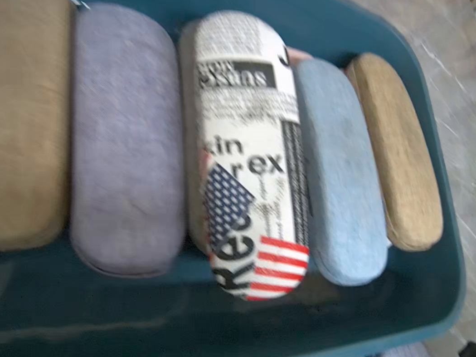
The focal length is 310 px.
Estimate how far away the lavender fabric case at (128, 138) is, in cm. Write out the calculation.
Real size ≈ 15.9 cm
Edges: (126, 276), (131, 10)
Size in the image = √((131 - 126)² + (276 - 10)²) = 266 px
Depth = focal length · real size / size in the image = 310 · 15.9 / 266 = 18.5 cm
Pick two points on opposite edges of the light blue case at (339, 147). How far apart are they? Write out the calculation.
Real size ≈ 15.5 cm
Edges: (332, 65), (352, 285)
Size in the image = √((352 - 332)² + (285 - 65)²) = 221 px
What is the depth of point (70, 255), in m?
0.18
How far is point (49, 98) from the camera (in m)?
0.16
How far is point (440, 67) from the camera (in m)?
0.45
